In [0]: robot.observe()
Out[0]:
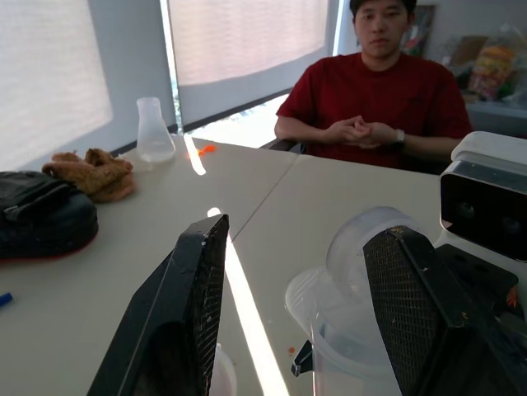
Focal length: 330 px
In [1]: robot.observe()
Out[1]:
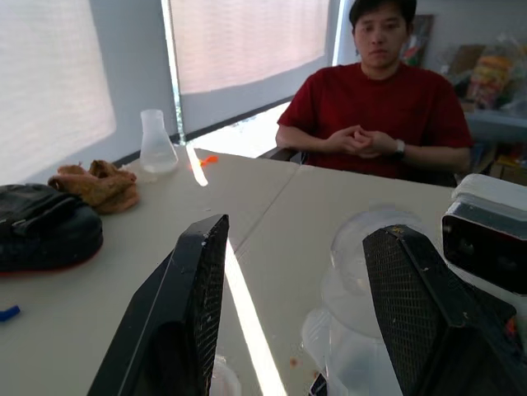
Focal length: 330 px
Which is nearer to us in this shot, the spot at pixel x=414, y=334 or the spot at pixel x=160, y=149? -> the spot at pixel x=414, y=334
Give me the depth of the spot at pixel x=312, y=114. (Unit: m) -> 1.201m
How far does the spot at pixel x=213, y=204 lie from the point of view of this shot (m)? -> 0.629m
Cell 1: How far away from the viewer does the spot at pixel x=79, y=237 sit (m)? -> 0.475m
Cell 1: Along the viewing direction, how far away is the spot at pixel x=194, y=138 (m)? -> 1.284m
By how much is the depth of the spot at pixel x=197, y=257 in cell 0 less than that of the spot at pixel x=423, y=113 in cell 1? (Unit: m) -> 0.986m
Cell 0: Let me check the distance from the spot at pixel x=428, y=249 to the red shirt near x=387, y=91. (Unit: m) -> 1.125m
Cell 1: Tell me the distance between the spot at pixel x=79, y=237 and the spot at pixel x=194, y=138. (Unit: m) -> 0.860m
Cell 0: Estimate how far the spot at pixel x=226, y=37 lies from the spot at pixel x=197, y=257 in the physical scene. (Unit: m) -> 1.362m
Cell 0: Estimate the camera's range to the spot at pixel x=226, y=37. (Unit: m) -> 1.266m
